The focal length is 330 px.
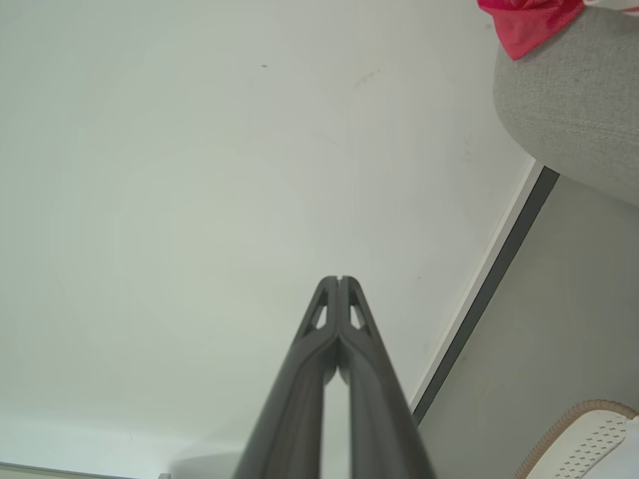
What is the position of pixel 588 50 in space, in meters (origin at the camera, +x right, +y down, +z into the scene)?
(0.175, -0.124, 0.202)

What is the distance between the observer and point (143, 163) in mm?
611

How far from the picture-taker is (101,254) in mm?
689

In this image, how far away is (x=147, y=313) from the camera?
0.757m

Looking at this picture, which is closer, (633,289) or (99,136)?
(633,289)

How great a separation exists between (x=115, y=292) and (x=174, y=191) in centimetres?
28.5

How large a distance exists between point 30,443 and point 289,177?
1164 millimetres

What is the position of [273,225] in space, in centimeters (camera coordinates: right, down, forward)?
(-9.2, -2.8, 66.3)

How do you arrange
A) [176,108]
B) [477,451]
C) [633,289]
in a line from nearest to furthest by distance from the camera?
1. [633,289]
2. [176,108]
3. [477,451]

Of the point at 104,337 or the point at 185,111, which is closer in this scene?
the point at 185,111

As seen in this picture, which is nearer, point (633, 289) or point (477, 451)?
point (633, 289)

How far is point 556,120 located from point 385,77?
356mm

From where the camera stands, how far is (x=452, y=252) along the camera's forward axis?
2.263 feet

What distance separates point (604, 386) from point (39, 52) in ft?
3.317

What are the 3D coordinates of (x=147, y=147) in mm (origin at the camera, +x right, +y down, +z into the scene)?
(-300, -160, 599)

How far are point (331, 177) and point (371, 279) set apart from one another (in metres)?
0.246

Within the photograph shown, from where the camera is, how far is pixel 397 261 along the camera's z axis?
698 mm

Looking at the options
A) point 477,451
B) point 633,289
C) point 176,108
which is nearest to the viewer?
point 633,289

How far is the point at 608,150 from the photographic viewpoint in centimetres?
20.7

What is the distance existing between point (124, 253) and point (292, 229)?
0.347 m

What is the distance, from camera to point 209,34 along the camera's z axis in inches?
20.75

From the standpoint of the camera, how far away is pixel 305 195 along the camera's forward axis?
637mm

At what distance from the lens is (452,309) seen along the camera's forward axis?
75.7 centimetres
